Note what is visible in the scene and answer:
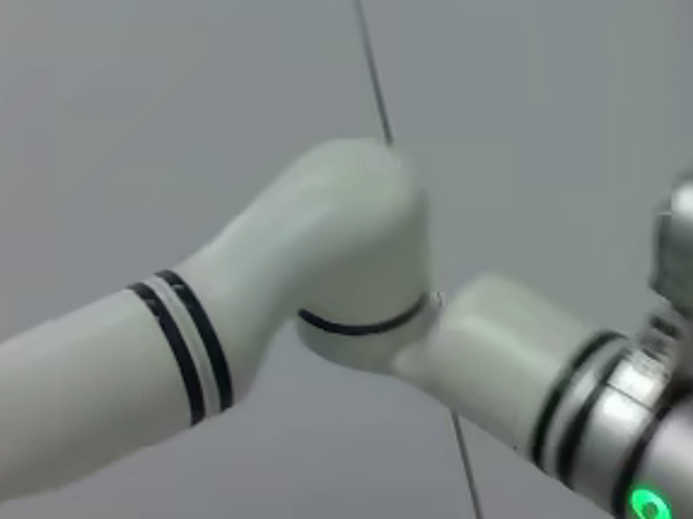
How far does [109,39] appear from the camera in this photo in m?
0.907

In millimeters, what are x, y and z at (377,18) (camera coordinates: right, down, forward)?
(20, -152, 914)

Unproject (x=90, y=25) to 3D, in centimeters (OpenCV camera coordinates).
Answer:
(-15.9, -14.6, 90.7)

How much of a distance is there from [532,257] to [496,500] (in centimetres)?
15.0

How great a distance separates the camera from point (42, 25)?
906 mm

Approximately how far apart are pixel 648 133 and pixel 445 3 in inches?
5.98

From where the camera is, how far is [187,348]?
0.558 meters

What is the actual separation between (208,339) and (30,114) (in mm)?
385

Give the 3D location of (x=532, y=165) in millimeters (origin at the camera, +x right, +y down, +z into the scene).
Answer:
(116, -59, 909)

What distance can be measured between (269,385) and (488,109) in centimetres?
21.8

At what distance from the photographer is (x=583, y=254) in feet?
2.974

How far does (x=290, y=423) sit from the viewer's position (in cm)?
88.9

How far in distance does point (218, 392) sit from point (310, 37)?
1.290 ft

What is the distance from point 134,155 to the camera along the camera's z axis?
0.901 metres

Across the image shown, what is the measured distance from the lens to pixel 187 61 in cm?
90.7

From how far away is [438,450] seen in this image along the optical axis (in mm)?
893

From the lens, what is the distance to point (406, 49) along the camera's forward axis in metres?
0.912

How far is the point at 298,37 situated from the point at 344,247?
0.356 metres
